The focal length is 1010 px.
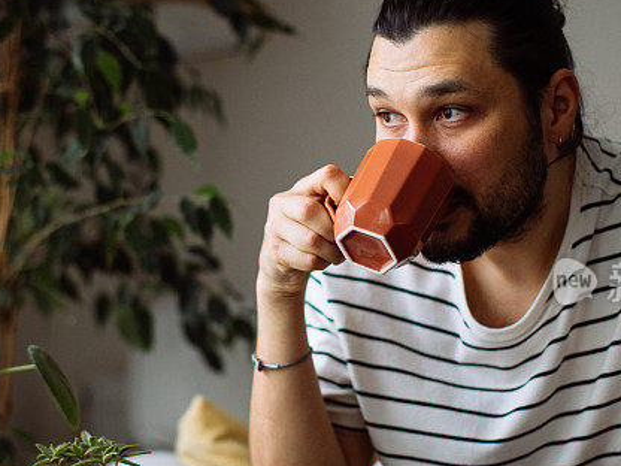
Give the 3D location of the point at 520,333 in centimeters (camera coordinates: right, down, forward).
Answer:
(24, 11, 116)

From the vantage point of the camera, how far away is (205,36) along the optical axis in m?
2.33

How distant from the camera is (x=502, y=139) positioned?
3.62 feet

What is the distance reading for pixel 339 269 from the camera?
1239 millimetres

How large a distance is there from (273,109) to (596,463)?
151 cm

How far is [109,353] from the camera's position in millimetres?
2526

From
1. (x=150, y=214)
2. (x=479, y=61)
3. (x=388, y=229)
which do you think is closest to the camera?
(x=388, y=229)

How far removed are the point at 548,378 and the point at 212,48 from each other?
1.47 m

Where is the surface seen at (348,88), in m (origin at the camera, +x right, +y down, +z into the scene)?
(0.09, -0.34, 2.42)

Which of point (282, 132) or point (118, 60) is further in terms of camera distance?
point (282, 132)

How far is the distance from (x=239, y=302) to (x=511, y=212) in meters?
1.29

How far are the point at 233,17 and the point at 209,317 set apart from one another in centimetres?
60

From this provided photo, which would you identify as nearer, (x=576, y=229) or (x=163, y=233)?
(x=576, y=229)

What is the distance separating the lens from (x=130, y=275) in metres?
2.17

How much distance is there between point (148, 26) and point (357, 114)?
2.34ft

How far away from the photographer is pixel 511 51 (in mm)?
1141

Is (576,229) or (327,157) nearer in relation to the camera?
(576,229)

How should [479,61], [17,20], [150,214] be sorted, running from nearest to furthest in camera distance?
[479,61], [17,20], [150,214]

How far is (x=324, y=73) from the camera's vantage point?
2.45 meters

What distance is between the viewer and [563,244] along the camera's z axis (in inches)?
46.3

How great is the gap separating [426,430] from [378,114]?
0.37 m

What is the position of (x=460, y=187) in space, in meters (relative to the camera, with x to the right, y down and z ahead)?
(0.16, -0.05, 1.09)

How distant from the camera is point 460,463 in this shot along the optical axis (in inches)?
45.5
